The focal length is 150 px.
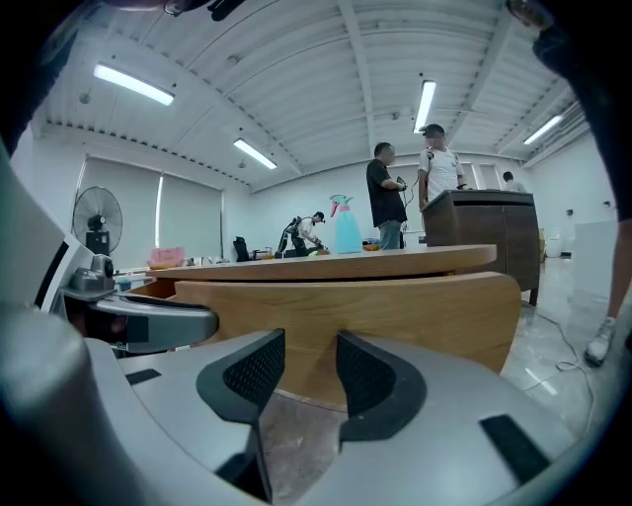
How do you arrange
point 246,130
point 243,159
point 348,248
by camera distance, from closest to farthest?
point 348,248
point 246,130
point 243,159

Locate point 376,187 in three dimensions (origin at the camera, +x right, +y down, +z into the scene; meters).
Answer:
(0.614, -0.697, 1.328)

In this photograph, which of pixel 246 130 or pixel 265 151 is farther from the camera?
pixel 265 151

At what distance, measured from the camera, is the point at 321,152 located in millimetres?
3046

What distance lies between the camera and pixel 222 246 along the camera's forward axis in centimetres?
358.0

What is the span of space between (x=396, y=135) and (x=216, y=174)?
4.38 meters

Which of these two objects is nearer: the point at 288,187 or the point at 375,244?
the point at 375,244

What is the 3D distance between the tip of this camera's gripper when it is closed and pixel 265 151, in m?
3.70

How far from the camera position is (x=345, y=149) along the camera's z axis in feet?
9.72

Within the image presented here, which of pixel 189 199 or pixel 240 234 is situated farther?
pixel 240 234

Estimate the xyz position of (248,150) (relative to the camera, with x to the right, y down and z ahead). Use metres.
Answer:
(-1.194, -1.930, 2.213)

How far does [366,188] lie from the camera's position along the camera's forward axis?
3.29 meters

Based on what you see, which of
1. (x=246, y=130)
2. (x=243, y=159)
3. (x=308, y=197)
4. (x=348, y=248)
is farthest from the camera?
(x=308, y=197)

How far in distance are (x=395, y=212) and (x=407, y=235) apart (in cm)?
168.7

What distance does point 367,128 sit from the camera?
2185mm

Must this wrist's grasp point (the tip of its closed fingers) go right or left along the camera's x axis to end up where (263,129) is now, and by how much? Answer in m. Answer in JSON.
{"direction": "left", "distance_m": 0.924}

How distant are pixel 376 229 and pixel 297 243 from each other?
1871 mm

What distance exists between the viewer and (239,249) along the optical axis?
12.140 feet

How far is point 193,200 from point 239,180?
1517mm

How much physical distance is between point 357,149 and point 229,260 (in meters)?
4.24

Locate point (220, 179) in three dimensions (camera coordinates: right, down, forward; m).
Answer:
(-2.494, -2.083, 3.301)

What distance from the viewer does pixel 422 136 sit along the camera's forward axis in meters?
2.29

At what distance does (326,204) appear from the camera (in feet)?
11.90

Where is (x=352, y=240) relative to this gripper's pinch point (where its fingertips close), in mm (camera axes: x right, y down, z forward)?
(110, -100, 296)

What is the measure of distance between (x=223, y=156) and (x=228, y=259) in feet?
8.26

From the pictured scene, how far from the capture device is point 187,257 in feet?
8.94
